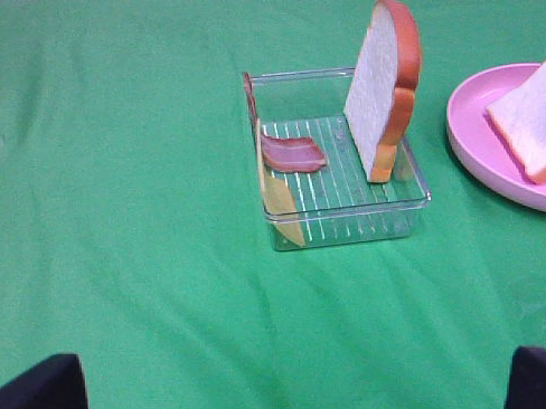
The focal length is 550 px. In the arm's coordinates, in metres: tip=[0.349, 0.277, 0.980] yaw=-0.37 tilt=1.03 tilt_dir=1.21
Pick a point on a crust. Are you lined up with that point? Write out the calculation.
Crust: pixel (405, 27)
Spot straight below the gripper: below the image
Offset right in the image ≈ 0.087 m
Offset up in the image ≈ 0.352 m
Image right, in the arm's axes = (cos(yaw), sin(yaw)) = (cos(-0.37), sin(-0.37)) = (0.932, -0.362)
Image up, in the arm's axes = (-sin(yaw), cos(yaw)) = (0.362, 0.932)
Move = offset right * image right + offset up * image up = 0.087 * (0.932, -0.362) + 0.352 * (0.362, 0.932) = (0.209, 0.297) m
Target = tip + move = (0.349, 0.277) + (0.209, 0.297) = (0.558, 0.574) m
Length of the move = sqrt(0.209^2 + 0.297^2) = 0.363 m
Lined up (within 0.02 m)? 0.363 >= 0.02, so no
